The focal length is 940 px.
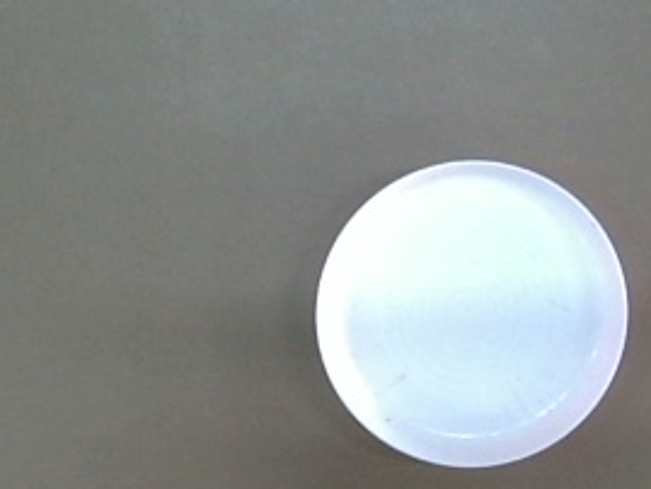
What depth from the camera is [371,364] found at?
0.566 metres

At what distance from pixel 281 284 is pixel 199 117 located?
4.33 inches

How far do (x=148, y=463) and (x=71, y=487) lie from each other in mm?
53

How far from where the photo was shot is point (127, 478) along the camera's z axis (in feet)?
1.956

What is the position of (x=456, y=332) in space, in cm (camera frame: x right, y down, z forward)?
(8.0, 5.4, 56.2)

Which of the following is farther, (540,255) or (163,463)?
(163,463)

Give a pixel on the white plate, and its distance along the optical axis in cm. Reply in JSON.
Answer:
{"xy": [468, 313], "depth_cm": 56.0}

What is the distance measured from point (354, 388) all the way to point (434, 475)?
79 millimetres

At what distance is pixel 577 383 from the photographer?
551 mm

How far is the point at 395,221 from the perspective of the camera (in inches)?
21.98

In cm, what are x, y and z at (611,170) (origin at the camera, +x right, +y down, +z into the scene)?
(17.0, -4.4, 55.2)

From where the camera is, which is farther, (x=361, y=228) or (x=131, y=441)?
(x=131, y=441)

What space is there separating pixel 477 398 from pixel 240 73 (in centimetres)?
23.9

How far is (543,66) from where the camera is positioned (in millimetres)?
551

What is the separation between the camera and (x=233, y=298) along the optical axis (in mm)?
581

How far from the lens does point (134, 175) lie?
580 millimetres

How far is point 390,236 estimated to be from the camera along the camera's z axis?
0.560m
